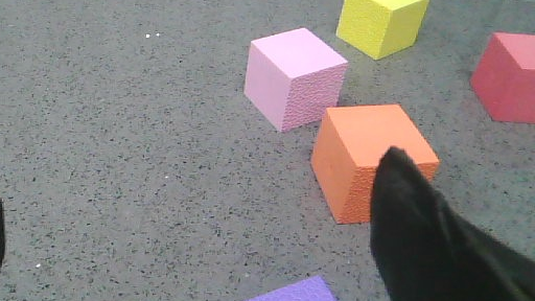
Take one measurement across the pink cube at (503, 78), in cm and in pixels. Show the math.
Physical size ≈ 8.2 cm
Opposite edges: (503, 32), (503, 120)
Size in the image = 120 - 32 = 88 px
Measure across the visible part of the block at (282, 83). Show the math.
Physical size ≈ 8.1 cm
Opposite edges: (258, 108), (323, 43)
Size in the image = sqrt((323 - 258)^2 + (108 - 43)^2) = 92 px
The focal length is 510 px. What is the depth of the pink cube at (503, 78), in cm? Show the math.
Depth = focal length * physical size / size in the image = 510 * 8.2 / 88 = 47.5 cm
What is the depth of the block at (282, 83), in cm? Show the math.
Depth = focal length * physical size / size in the image = 510 * 8.1 / 92 = 44.9 cm
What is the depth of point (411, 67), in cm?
54.4
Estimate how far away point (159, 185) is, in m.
0.39
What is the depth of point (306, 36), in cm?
46.5
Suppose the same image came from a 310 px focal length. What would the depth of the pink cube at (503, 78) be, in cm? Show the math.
Depth = focal length * physical size / size in the image = 310 * 8.2 / 88 = 28.9 cm
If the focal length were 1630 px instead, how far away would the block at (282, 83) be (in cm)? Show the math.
Depth = focal length * physical size / size in the image = 1630 * 8.1 / 92 = 143.5 cm
